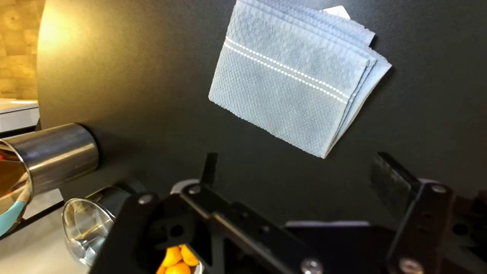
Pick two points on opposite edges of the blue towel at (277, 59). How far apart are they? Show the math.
True span ≈ 22.1 cm
Edge pixels: (226, 33), (362, 103)
Span in pixels = √((362 − 226)² + (103 − 33)²) = 153 px
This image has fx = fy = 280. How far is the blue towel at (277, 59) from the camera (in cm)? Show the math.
Depth = focal length × true span ÷ span in pixels = 280 × 22.1 ÷ 153 = 40.4 cm
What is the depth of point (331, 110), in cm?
40.1
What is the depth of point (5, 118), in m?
1.484
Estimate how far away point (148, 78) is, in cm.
54.5
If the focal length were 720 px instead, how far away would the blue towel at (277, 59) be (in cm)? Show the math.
Depth = focal length × true span ÷ span in pixels = 720 × 22.1 ÷ 153 = 104.0 cm
